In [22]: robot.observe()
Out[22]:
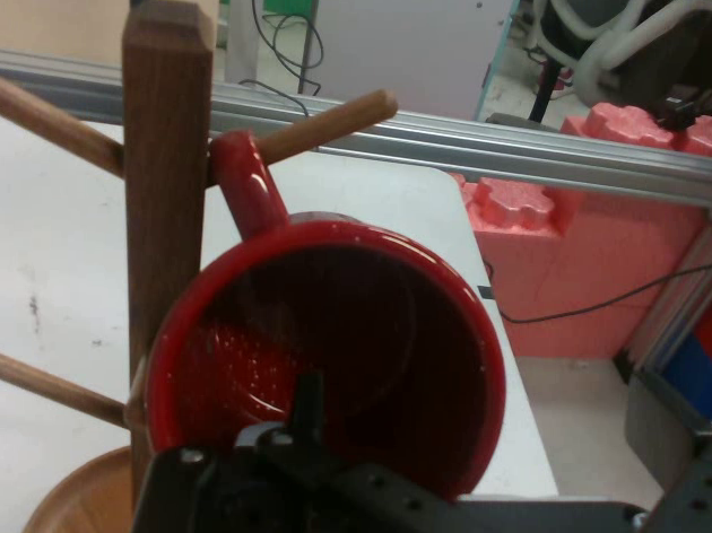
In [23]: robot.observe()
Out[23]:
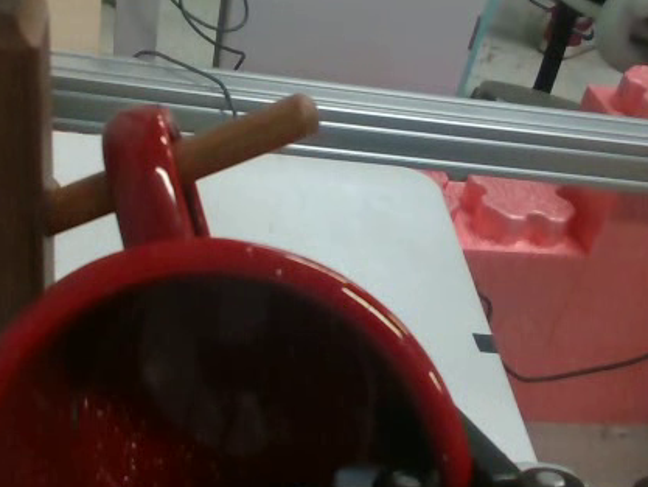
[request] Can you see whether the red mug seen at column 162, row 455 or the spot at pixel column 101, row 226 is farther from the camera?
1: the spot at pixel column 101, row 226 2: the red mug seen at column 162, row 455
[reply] 1
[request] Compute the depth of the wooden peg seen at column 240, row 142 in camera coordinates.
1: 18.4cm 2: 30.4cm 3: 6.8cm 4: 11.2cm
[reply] 1
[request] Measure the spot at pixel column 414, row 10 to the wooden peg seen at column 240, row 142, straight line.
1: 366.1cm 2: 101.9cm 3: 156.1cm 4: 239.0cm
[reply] 2
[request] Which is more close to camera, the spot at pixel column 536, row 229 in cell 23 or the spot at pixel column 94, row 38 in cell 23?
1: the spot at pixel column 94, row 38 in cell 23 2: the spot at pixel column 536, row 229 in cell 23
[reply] 1
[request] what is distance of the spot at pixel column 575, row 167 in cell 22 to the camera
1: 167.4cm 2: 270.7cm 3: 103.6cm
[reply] 3
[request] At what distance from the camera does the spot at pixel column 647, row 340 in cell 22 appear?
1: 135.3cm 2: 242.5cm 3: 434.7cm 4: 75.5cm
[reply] 1
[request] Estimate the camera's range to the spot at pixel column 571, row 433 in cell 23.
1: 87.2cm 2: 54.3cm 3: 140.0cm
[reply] 3
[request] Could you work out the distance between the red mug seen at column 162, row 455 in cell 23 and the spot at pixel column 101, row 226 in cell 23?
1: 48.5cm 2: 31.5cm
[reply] 1
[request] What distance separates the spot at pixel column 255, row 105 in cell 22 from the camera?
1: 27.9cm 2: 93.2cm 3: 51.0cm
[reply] 2
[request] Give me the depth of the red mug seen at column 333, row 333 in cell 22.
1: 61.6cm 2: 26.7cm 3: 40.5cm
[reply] 2
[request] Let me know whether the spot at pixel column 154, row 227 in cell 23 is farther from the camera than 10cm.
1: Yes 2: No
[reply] 1
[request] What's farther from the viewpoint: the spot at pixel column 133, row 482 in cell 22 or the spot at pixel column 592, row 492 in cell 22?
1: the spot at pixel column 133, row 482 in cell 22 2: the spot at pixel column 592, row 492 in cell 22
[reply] 2
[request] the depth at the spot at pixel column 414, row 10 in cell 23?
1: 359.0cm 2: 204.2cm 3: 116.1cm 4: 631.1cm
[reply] 3
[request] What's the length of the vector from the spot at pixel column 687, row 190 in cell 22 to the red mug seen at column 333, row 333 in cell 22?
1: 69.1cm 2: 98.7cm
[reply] 2
